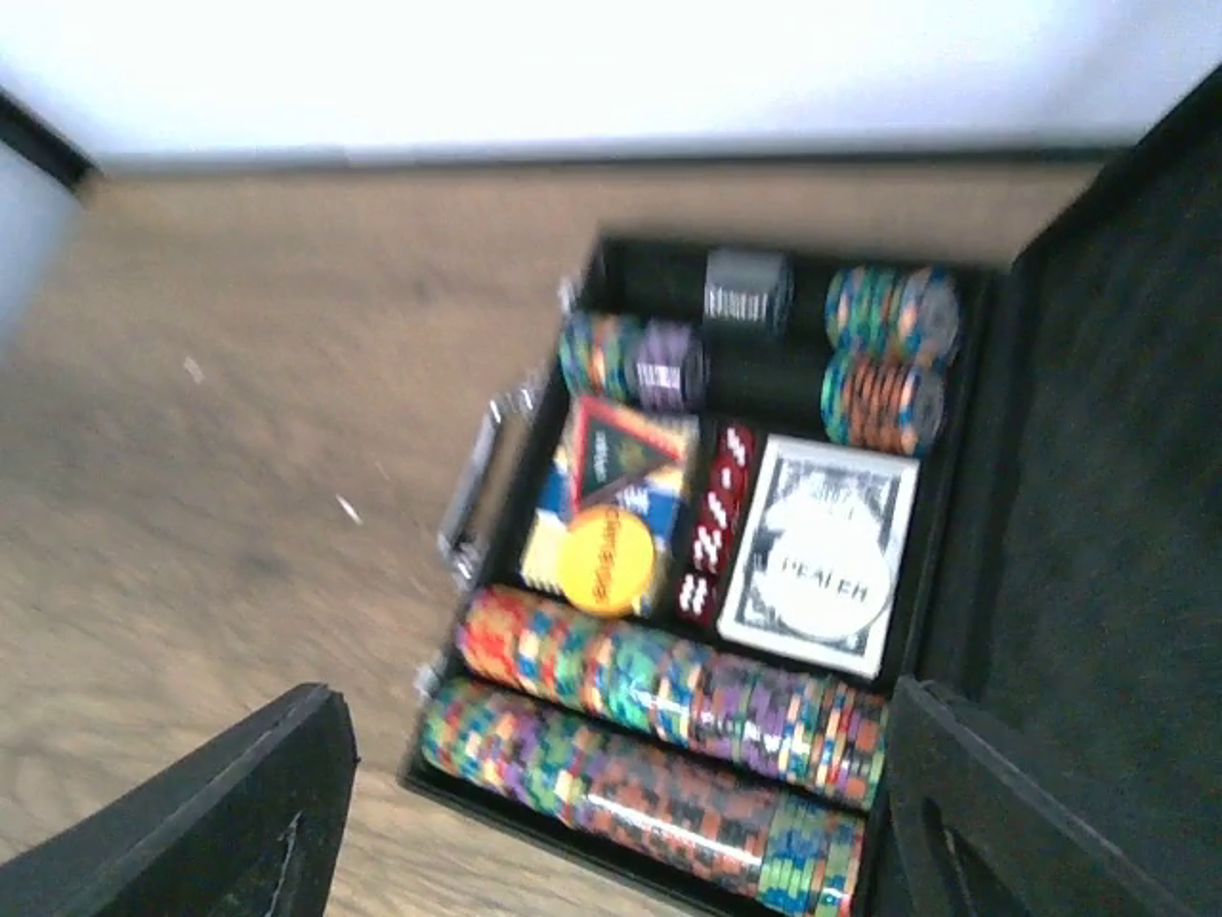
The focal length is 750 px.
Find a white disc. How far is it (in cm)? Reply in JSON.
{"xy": [825, 570], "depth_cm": 29.4}
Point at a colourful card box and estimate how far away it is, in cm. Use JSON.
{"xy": [611, 499], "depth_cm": 34.4}
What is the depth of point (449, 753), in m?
0.314
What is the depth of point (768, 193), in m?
0.418
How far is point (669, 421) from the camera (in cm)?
34.9
